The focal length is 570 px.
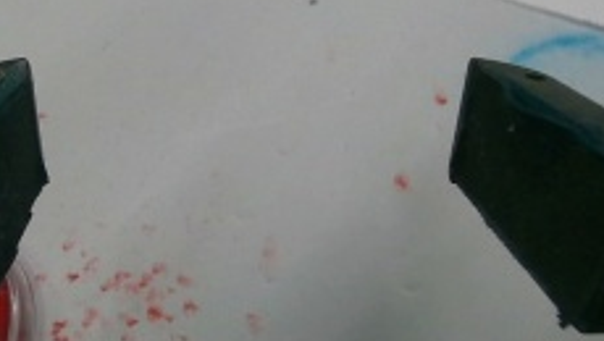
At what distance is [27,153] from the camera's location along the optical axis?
95 mm

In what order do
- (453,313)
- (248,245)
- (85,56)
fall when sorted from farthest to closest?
1. (85,56)
2. (248,245)
3. (453,313)

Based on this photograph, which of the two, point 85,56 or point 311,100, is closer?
point 311,100

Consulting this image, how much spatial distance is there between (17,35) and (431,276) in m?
0.20

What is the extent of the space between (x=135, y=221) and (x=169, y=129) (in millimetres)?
35

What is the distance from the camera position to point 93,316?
0.525ft

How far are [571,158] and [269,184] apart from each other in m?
0.10

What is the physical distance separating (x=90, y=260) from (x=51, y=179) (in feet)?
0.13

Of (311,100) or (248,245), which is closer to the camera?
(248,245)

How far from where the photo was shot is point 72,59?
22.1 cm

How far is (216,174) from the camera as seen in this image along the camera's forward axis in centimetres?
17.7

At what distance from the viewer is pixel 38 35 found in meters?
0.23

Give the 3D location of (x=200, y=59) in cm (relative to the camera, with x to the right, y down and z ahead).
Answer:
(-3.7, -4.1, 20.4)

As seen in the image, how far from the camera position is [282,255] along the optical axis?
0.520ft

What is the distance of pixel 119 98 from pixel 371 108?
0.09 m

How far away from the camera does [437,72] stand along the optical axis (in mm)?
179

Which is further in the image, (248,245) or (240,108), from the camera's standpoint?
(240,108)

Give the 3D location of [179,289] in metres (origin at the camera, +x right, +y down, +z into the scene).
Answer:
(-0.035, 0.033, 0.159)

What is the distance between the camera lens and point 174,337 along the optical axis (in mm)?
152

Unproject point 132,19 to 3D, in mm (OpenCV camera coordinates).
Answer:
(-70, -62, 225)

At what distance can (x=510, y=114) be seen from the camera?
0.10m

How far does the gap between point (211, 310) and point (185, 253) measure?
20mm

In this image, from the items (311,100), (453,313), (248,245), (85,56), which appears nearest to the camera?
(453,313)
